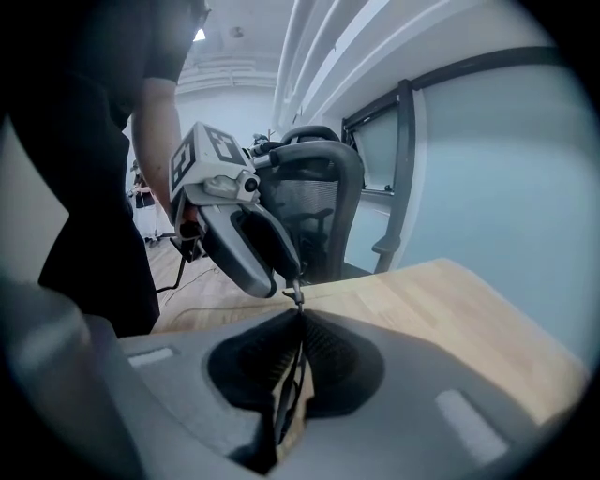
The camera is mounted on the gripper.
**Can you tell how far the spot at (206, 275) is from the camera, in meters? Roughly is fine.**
1.27 meters

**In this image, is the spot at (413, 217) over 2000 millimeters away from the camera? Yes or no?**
No

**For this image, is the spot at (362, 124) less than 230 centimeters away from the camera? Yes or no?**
Yes

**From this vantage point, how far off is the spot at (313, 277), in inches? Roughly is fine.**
21 inches

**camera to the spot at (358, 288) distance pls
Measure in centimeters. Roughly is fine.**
26 centimeters

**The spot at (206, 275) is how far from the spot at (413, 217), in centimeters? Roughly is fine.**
189 centimeters

